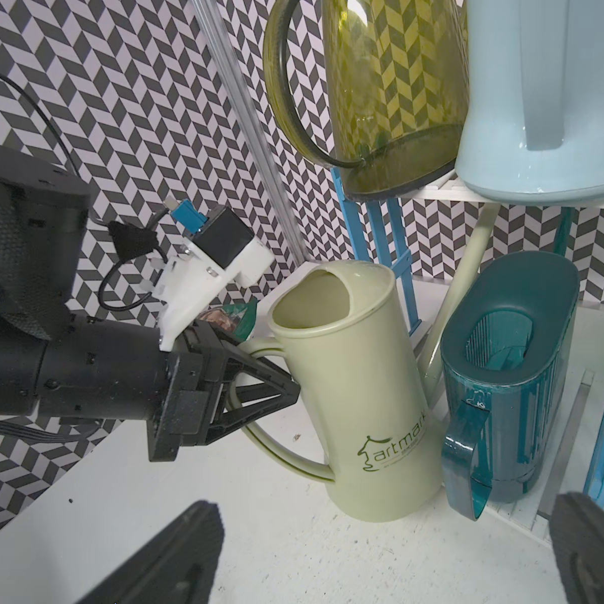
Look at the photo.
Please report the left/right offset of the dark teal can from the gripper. Right by 0.122 m.
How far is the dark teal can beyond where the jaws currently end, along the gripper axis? 0.186 m.
